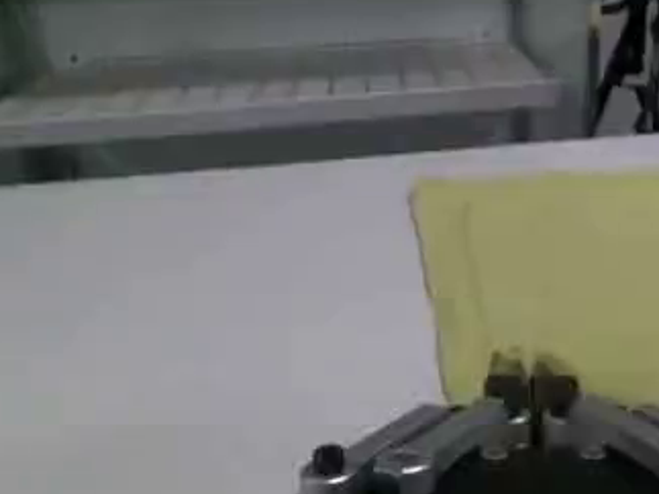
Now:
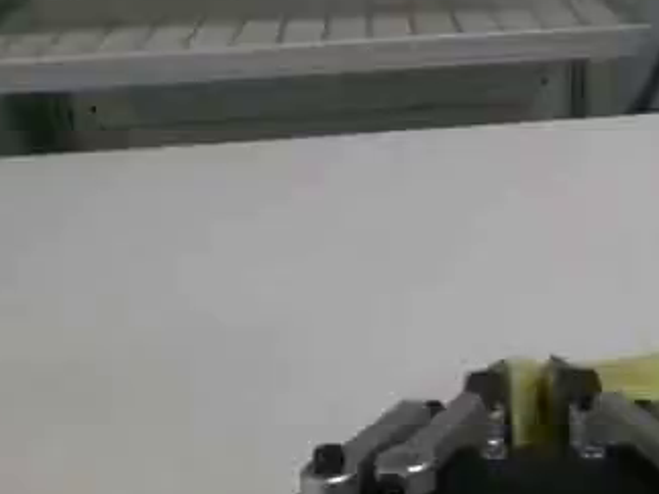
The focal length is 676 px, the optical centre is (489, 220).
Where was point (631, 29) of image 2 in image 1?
[552, 83]
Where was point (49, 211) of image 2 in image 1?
[86, 215]
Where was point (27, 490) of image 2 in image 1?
[90, 344]
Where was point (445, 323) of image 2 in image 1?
[338, 266]
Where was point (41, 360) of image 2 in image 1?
[91, 290]
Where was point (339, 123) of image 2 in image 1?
hidden
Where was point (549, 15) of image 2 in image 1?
[483, 73]
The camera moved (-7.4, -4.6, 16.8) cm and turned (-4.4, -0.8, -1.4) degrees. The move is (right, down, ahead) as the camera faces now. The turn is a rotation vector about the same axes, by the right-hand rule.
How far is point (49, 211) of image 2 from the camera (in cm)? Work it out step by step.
Same point in image 1: (86, 215)
Lens distortion: small
Without the rotation = (86, 215) rotated by (4.4, 0.8, 1.4) degrees = (98, 153)
Parallax in y = 153 - 211 = -58 px
Pixels from centre = 153 - 220 = -67 px
Depth = (focal length * move down - pixels from centre * move ahead) / parallax = (676 * (-4.6) - (-67) * 16.8) / (-58) = (-3109.6 - (-1125.6)) / (-58) = -1984 / (-58) = 34.2 cm
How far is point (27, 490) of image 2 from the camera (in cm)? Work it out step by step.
Same point in image 1: (90, 344)
Lens distortion: small
Without the rotation = (90, 344) rotated by (4.4, 0.8, 1.4) degrees = (104, 281)
Parallax in y = 281 - 490 = -209 px
Pixels from centre = 281 - 220 = 61 px
Depth = (focal length * move down - pixels from centre * move ahead) / parallax = (676 * (-4.6) - 61 * 16.8) / (-209) = (-3109.6 - 1024.8) / (-209) = -4134.4 / (-209) = 19.8 cm
